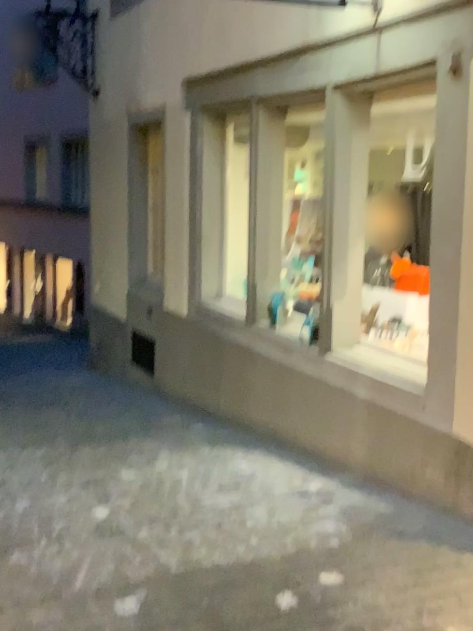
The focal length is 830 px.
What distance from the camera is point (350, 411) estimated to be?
5.06 meters

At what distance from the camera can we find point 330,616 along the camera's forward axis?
9.67 ft

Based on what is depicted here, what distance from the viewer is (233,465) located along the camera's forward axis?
5007mm

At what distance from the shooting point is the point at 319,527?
387 centimetres

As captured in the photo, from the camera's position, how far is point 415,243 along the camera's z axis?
460 cm

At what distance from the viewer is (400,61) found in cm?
434

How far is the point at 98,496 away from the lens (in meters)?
4.40

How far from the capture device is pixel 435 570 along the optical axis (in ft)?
10.9

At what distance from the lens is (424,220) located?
4.49 m

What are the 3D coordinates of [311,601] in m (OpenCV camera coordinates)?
(0.27, 1.04, 3.08)
